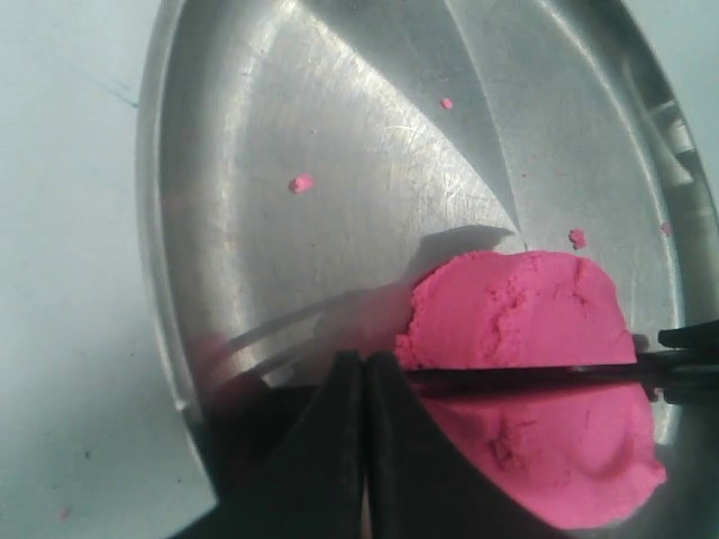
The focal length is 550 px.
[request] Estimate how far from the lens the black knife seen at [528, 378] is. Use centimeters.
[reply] around 13.8 cm
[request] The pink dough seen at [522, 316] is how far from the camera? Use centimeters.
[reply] around 13.8 cm
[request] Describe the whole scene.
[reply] A rounded, silver metal tray or pan sits on a pale surface, holding a bright pink, dough-like lump with a few small crumbs scattered around. A thin, dark, blade-like object lies across the lump. Dark gripper parts reach in from the bottom of the picture.
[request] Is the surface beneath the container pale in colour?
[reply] Yes, the surface beneath it is pale.
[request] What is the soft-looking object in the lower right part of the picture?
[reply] Pink dough-like lump
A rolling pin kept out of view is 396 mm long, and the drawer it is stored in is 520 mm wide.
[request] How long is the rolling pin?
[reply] The rolling pin is 396 mm long.
